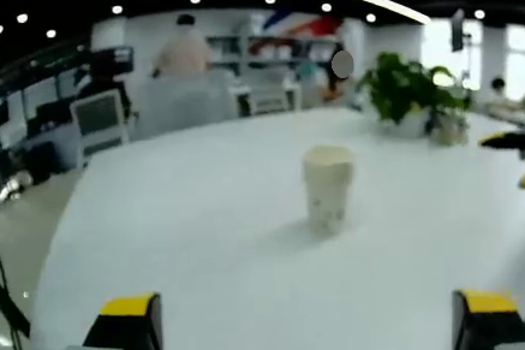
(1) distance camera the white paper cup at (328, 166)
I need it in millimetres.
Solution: Close to 311 mm.
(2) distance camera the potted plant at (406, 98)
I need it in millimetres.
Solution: Close to 756 mm.
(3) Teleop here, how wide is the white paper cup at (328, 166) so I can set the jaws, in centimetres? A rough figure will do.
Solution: Roughly 6 cm.
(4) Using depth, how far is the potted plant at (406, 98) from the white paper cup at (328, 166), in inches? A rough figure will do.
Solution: Roughly 24 in in a straight line.
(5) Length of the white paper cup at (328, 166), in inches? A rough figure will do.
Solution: Looks like 5 in.
